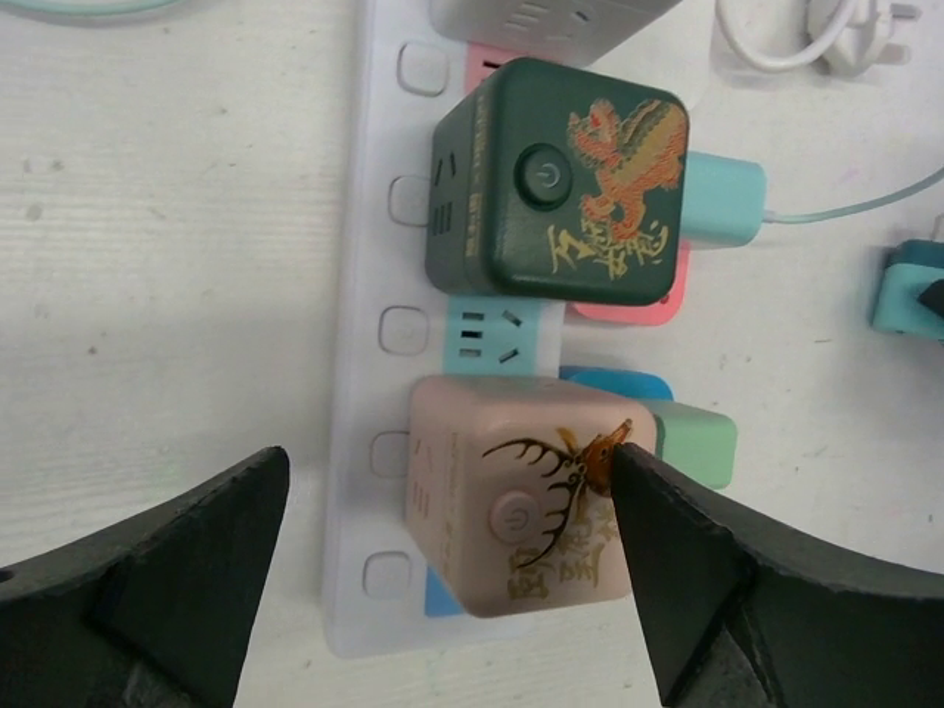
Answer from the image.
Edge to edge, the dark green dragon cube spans 7 cm.
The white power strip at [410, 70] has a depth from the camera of 18 cm.
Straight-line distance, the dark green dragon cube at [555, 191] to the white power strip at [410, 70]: 8 cm.
